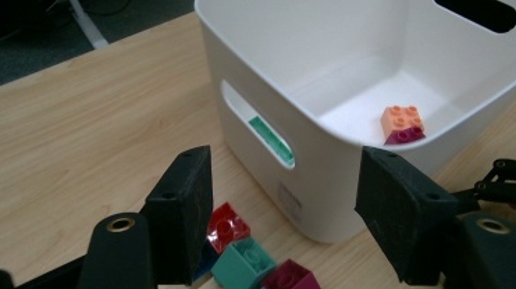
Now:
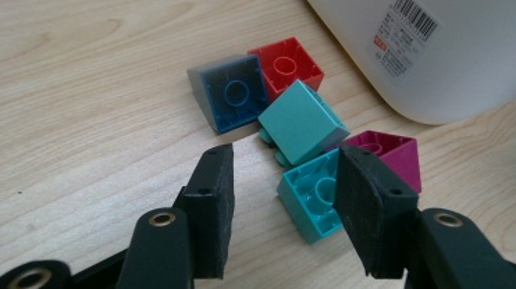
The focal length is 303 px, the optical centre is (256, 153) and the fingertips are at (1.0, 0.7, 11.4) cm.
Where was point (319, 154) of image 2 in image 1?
out of view
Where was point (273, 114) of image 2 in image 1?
[218, 268]
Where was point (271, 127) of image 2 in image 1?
[220, 275]
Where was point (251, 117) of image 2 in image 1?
[206, 270]
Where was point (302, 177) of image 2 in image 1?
out of view
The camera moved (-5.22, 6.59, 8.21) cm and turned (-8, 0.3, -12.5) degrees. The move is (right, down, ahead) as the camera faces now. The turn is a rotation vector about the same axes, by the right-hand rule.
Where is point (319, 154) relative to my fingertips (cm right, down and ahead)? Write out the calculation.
Same point in image 1: out of view, so can't triangulate
Depth ≈ 15.5 cm
Right of the camera = (x − centre x) × depth ÷ focal length = (319 − 256) × 15.5 ÷ 303 = 3.2 cm
Down from the camera = (y − centre y) × depth ÷ focal length = (154 − 153) × 15.5 ÷ 303 = 0.1 cm
Offset = (right, down, depth) − fingertips = (3.2, 0.1, 15.5) − (1.0, 0.7, 11.4) = (2.2, -0.6, 4.1) cm
If I closed now, would that point be between the fingertips? no
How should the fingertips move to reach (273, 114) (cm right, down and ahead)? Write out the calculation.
Same point in image 1: (218, 268)
Lens distortion: small
Without the rotation = (218, 268) rotated by (8, -0.3, 12.5) degrees = (199, 212)
Disparity in y = 212 − 114 = 98 px
Pixels from centre = 212 − 153 = 59 px
Depth = (focal length × move down − pixels from centre × move ahead) ÷ disparity = (303 × 6.59 − 59 × 8.21) ÷ 98 = (1996.77 − 484.39) ÷ 98 = 1512.38 ÷ 98 = 15.4 cm
Right of the camera = (x − centre x) × depth ÷ focal length = (273 − 256) × 15.4 ÷ 303 = 0.9 cm
Down from the camera = (y − centre y) × depth ÷ focal length = (114 − 153) × 15.4 ÷ 303 = -2.0 cm
Offset = (right, down, depth) − fingertips = (0.9, -2.0, 15.4) − (1.0, 0.7, 11.4) = (-0.1, -2.7, 4.0) cm
If I closed now, would that point be between the fingertips? no
